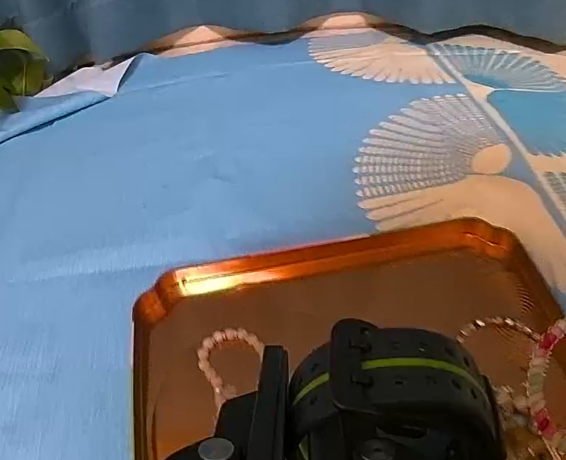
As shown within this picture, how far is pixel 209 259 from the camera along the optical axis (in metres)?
0.309

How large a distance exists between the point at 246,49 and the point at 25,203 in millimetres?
353

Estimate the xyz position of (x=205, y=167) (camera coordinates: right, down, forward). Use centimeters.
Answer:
(-6.7, -5.4, 38.7)

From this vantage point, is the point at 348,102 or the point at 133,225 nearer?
the point at 133,225

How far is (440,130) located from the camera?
1.299ft

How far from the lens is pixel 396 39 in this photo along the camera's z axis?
567mm

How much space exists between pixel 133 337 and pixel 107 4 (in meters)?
0.459

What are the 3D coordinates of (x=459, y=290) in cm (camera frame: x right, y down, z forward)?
(11.1, 3.8, 26.9)

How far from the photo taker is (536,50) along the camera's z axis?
53.5 centimetres

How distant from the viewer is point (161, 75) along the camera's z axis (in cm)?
55.1

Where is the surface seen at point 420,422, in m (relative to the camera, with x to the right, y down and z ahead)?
(0.029, 0.040, 0.086)

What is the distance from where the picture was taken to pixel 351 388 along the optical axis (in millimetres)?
90

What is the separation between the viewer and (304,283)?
11.32 inches

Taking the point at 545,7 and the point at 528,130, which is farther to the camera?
the point at 545,7

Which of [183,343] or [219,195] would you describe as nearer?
[183,343]

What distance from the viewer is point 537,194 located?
324 millimetres

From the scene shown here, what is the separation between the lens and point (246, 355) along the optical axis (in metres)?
0.253

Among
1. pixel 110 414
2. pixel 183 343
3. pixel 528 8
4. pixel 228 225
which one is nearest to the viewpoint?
pixel 110 414

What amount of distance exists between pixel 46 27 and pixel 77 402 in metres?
0.500

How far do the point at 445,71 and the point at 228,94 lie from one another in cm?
25.4

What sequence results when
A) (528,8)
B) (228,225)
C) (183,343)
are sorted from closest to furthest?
(183,343) → (228,225) → (528,8)

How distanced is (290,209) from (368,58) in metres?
0.289

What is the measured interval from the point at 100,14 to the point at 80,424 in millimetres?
496
